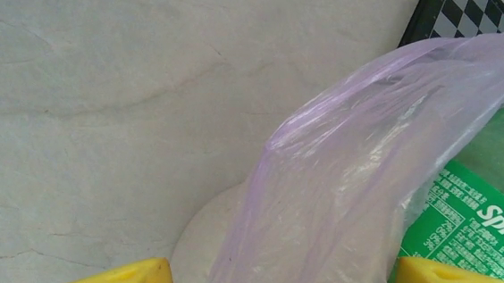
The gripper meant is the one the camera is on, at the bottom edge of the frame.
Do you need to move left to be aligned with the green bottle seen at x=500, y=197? No.
